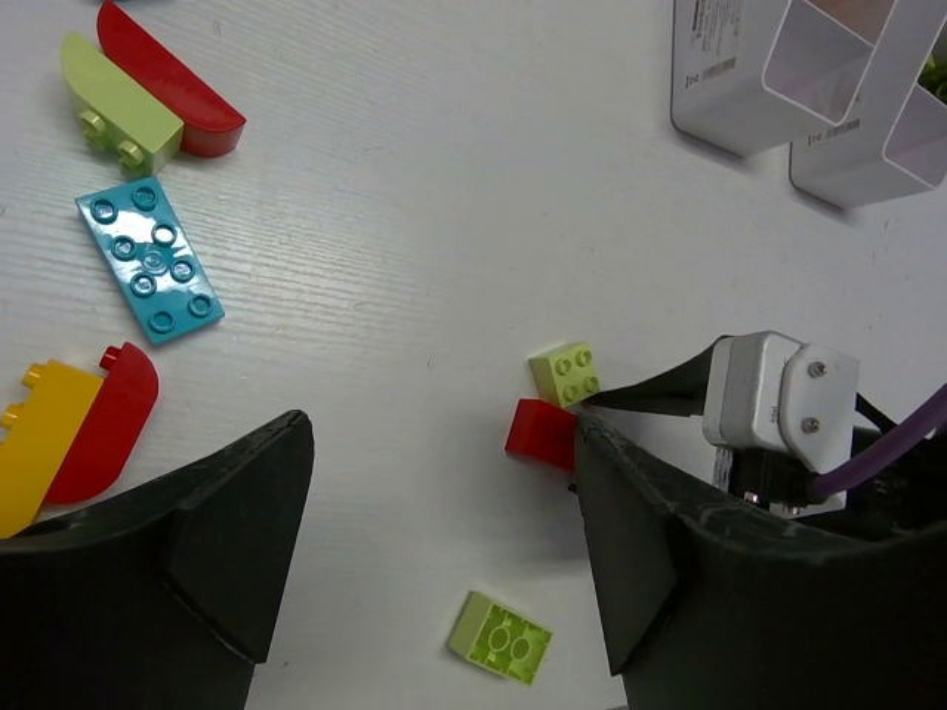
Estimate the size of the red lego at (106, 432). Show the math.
Real size ~ 5.9 cm
Opposite edges: (79, 501), (140, 351)
Size in pixels = sqrt((140 - 79)**2 + (501 - 351)**2) = 162 px
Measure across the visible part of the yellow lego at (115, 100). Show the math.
Real size ~ 3.0 cm
Opposite edges: (86, 135), (133, 80)
Size in pixels = sqrt((133 - 86)**2 + (135 - 80)**2) = 72 px
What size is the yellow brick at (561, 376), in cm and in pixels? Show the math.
Real size ~ 3.7 cm
Opposite edges: (535, 384), (595, 367)
Size in pixels = sqrt((595 - 535)**2 + (384 - 367)**2) = 62 px
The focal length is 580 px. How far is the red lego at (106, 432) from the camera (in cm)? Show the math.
Distance from the camera = focal length * real size / size in pixels = 580 * 5.9 / 162 = 21.1 cm
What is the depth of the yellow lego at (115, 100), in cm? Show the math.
Distance from the camera = focal length * real size / size in pixels = 580 * 3.0 / 72 = 24.2 cm
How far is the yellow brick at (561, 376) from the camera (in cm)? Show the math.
Distance from the camera = focal length * real size / size in pixels = 580 * 3.7 / 62 = 34.6 cm
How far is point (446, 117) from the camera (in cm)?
32.7
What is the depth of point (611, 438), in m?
0.121
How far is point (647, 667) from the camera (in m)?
0.090
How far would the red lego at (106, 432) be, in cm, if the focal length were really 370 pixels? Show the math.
Distance from the camera = focal length * real size / size in pixels = 370 * 5.9 / 162 = 13.5 cm
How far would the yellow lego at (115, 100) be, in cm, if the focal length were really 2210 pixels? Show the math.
Distance from the camera = focal length * real size / size in pixels = 2210 * 3.0 / 72 = 92.1 cm
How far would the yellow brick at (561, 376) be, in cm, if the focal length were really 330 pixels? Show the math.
Distance from the camera = focal length * real size / size in pixels = 330 * 3.7 / 62 = 19.7 cm
